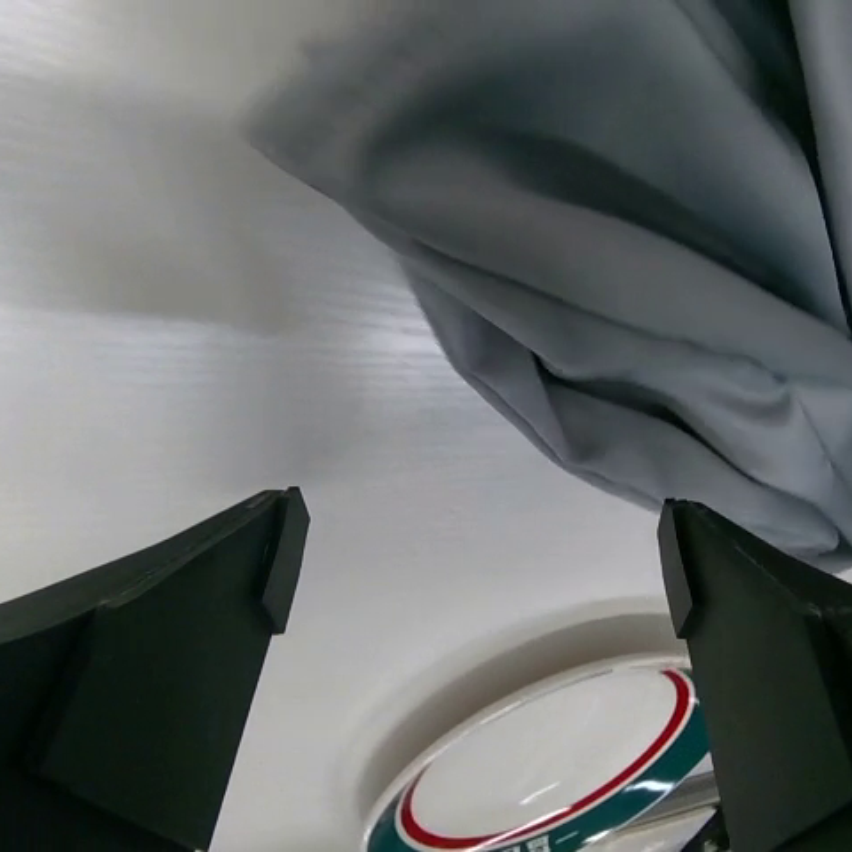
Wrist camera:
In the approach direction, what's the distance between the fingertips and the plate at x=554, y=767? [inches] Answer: 0.6 inches
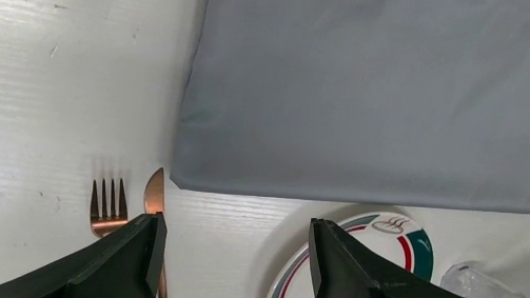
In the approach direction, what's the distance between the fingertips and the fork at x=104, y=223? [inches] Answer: 3.3 inches
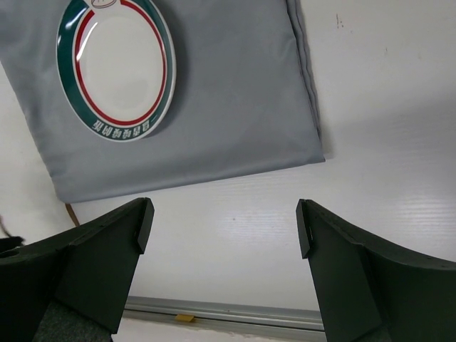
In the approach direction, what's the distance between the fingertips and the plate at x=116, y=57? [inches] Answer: 10.9 inches
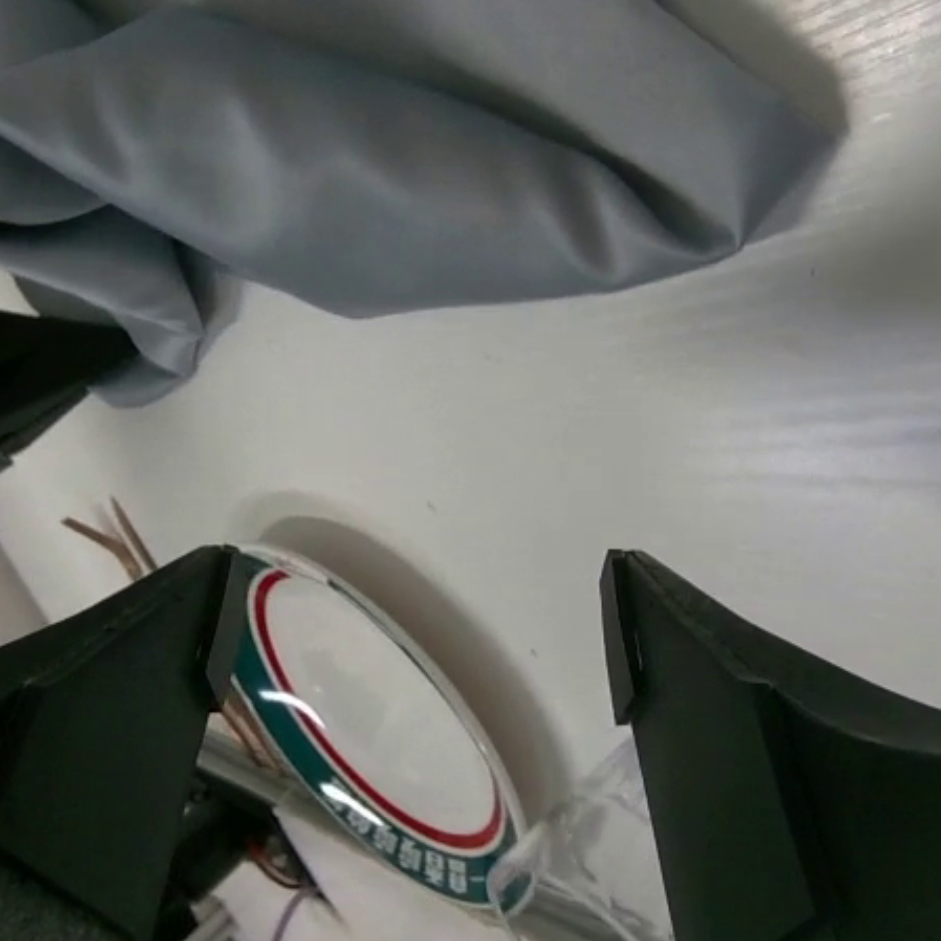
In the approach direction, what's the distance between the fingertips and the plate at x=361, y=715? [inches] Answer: 3.2 inches
